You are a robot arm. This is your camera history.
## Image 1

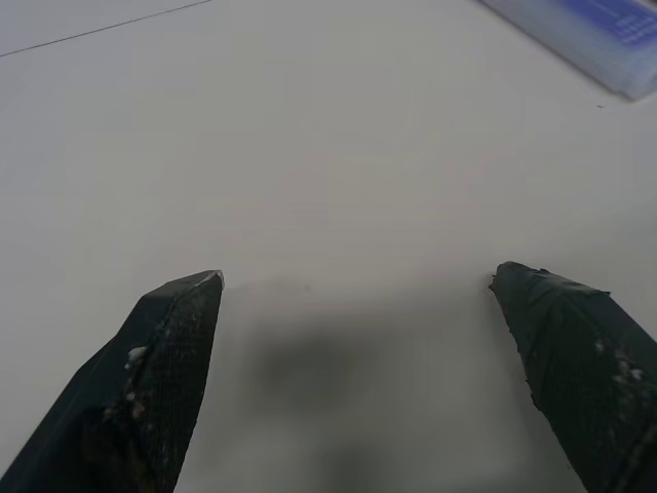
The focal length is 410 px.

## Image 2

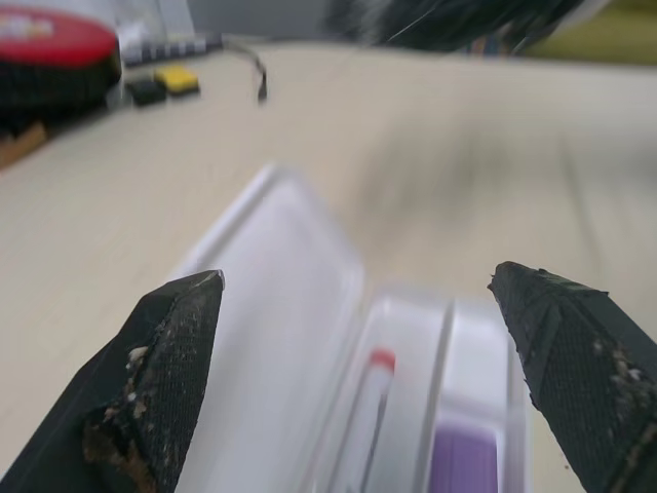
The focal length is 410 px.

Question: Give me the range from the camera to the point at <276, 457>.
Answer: 165 millimetres

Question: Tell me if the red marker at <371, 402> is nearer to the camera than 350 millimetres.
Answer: yes

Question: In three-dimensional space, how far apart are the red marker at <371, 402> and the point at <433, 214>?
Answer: 160 millimetres

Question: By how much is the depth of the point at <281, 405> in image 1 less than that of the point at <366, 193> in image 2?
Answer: 232 millimetres

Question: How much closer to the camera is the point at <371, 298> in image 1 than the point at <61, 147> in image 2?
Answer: 316 millimetres

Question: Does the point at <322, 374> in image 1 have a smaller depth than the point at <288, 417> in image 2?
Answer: yes

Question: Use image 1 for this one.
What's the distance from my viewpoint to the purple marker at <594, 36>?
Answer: 130 millimetres

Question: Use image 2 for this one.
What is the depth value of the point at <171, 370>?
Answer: 70 millimetres

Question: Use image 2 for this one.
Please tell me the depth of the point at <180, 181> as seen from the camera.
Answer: 360 millimetres

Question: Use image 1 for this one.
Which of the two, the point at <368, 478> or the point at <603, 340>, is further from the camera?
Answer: the point at <368, 478>

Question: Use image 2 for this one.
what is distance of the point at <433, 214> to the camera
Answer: 305 millimetres

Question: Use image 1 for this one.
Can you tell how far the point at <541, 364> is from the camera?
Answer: 79 millimetres

